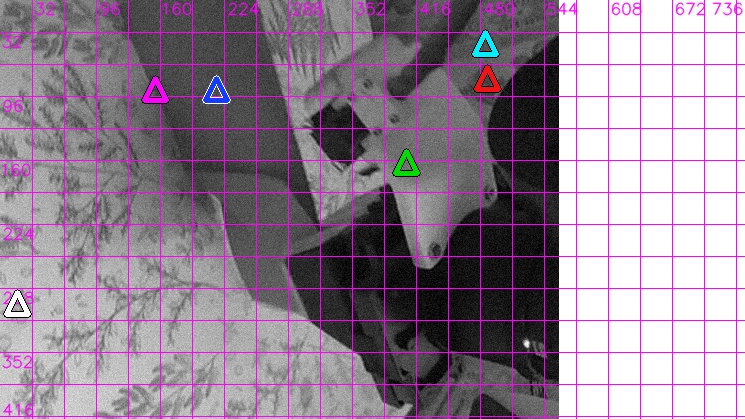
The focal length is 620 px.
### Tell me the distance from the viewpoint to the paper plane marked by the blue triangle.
302 millimetres.

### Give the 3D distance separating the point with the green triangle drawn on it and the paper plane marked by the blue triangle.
121 millimetres.

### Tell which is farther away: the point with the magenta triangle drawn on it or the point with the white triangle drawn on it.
The point with the magenta triangle drawn on it.

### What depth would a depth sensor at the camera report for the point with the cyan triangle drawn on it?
716 millimetres.

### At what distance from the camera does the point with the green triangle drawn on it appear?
217 millimetres.

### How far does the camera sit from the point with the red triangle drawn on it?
720 millimetres.

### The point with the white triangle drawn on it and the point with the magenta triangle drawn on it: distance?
146 millimetres.

